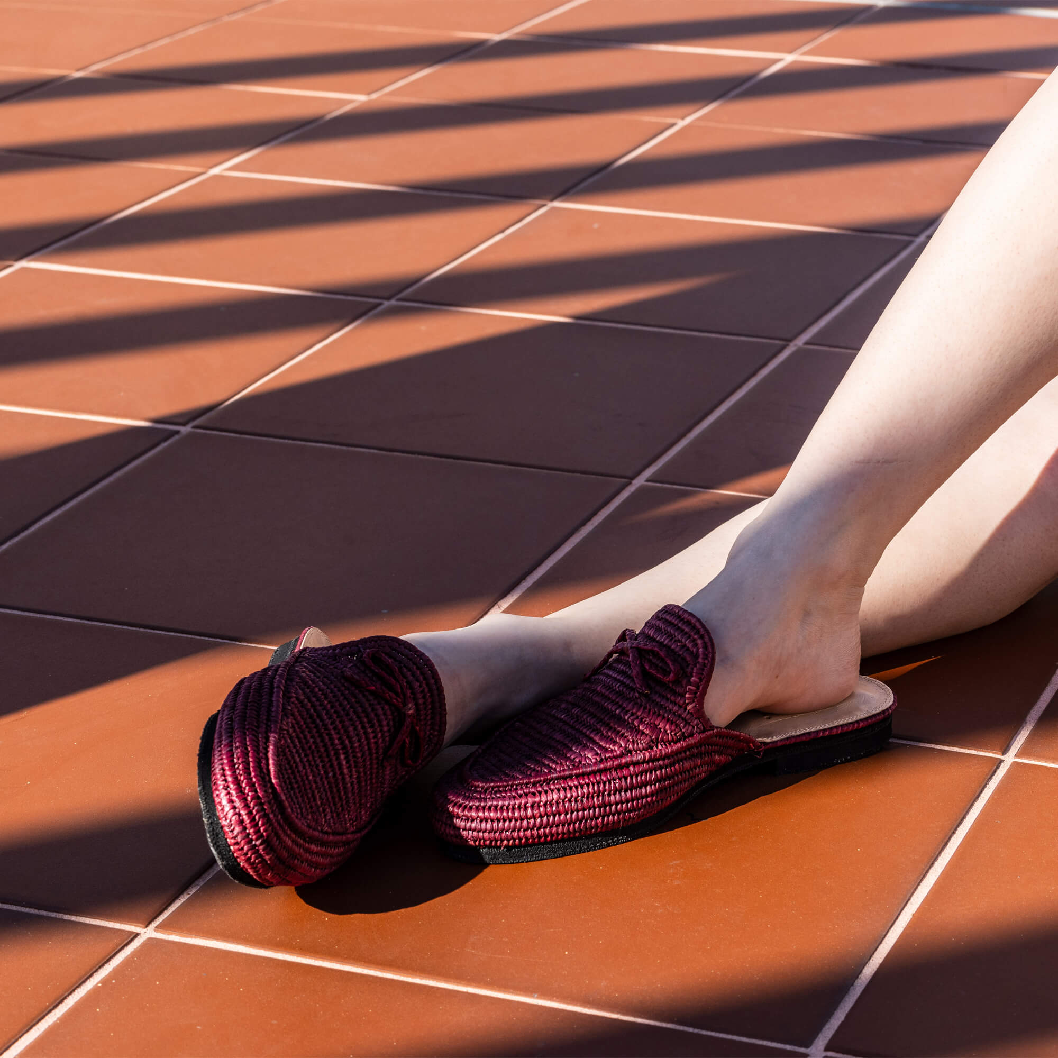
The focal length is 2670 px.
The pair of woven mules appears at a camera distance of 4.6 ft.
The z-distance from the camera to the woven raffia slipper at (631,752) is 4.6 ft.
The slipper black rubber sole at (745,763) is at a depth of 4.8 ft.
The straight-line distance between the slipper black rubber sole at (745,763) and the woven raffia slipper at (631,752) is 0.3 ft.
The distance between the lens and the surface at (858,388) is 4.6 ft.
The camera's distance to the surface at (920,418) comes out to 4.5 ft.
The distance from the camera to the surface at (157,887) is 4.5 ft.
